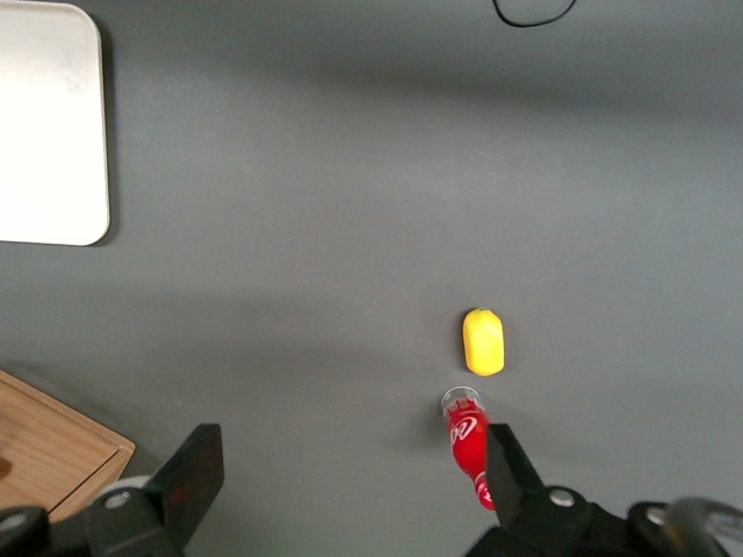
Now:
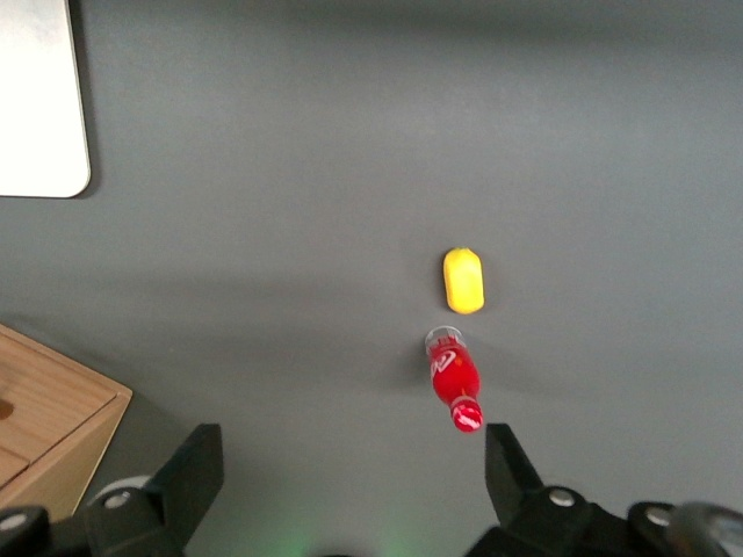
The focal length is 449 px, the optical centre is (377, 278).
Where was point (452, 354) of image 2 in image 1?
[473, 420]
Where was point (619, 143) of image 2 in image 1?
[640, 208]
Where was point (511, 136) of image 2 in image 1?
[533, 199]
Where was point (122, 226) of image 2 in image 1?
[137, 276]
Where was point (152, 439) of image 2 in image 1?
hidden
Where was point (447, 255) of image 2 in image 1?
[467, 316]
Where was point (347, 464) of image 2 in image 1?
[356, 528]
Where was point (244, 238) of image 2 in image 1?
[261, 291]
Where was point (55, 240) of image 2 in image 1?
[67, 287]
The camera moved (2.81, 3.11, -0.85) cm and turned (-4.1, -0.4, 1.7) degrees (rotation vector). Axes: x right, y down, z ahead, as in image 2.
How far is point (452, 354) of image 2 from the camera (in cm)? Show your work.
Same point in image 1: (473, 420)
Lens distortion: small
Without the rotation = (473, 420) rotated by (4.1, 0.4, -1.7) degrees = (478, 383)
Shift in y = 383 - 354 = 29 px
Pixels from centre = 383 - 278 = 105 px
Depth = (focal length * move down - pixels from centre * move ahead) / shift = (449 * 3.11 - 105 * (-0.85)) / 29 = (1396.39 - (-89.25)) / 29 = 1485.64 / 29 = 51.2 cm
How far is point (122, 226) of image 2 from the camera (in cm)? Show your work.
Same point in image 1: (137, 276)
Lens distortion: small
Without the rotation = (137, 276) rotated by (4.1, 0.4, -1.7) degrees = (140, 251)
Shift in y = 251 - 226 = 25 px
Pixels from centre = 251 - 278 = -27 px
Depth = (focal length * move down - pixels from centre * move ahead) / shift = (449 * 3.11 - (-27) * (-0.85)) / 25 = (1396.39 - 22.95) / 25 = 1373.44 / 25 = 54.9 cm
